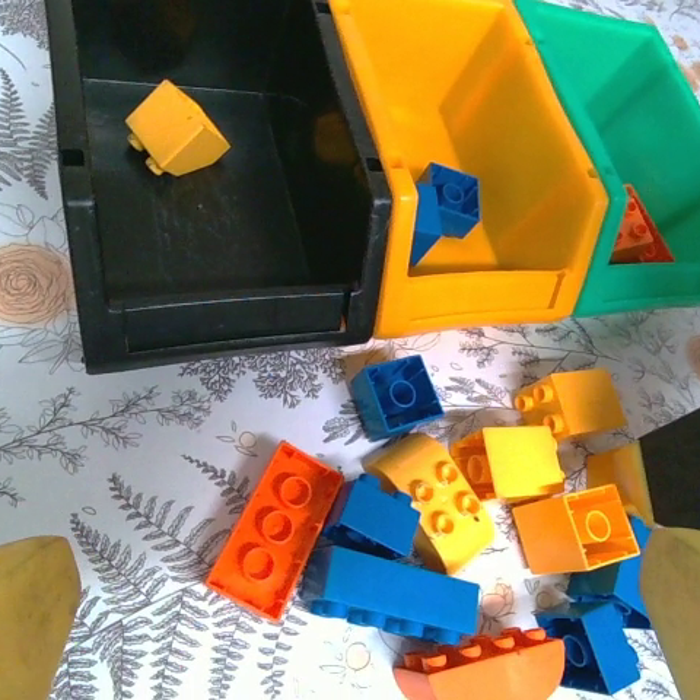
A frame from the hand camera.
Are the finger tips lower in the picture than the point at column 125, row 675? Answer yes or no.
no
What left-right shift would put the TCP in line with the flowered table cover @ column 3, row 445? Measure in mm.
134mm left
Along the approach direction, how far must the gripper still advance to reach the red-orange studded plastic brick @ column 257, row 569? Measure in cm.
9.2cm
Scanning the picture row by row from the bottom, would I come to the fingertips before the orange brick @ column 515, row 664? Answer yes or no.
no
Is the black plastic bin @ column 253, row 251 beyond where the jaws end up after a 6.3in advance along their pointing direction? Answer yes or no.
yes
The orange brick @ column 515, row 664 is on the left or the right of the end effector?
right
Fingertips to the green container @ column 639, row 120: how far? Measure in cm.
39.2cm
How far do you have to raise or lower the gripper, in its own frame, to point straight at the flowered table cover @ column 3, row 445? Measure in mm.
55mm down
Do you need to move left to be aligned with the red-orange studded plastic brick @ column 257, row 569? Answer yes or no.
yes
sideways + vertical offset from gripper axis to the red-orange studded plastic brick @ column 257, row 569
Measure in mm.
37mm left and 101mm down
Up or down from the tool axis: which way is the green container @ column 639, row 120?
up
